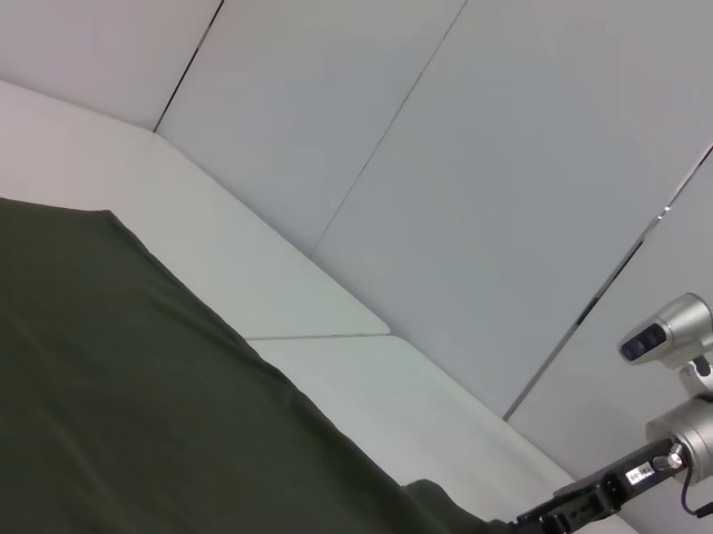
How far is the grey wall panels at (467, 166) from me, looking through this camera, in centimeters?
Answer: about 94.8 centimeters
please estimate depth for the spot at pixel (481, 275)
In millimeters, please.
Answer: about 930 millimeters
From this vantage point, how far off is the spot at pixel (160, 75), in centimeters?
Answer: about 114.3 centimeters
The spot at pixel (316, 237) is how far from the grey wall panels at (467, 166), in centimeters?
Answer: about 25.9 centimeters
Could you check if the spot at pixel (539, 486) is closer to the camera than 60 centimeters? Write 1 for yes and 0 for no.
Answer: 0
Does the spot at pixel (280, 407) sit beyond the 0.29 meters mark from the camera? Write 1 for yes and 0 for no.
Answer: 1
